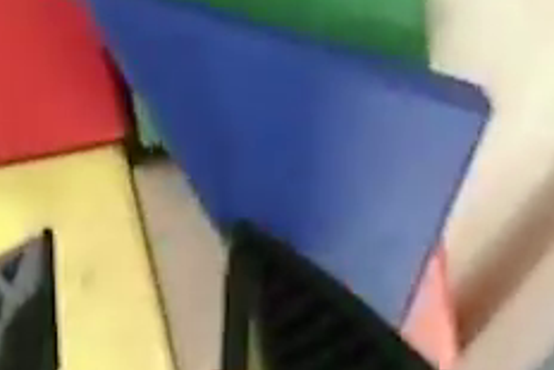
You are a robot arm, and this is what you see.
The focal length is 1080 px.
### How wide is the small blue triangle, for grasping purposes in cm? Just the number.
2.4

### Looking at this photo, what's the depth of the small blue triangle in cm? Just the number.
12.3

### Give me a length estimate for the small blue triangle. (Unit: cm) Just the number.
4.0

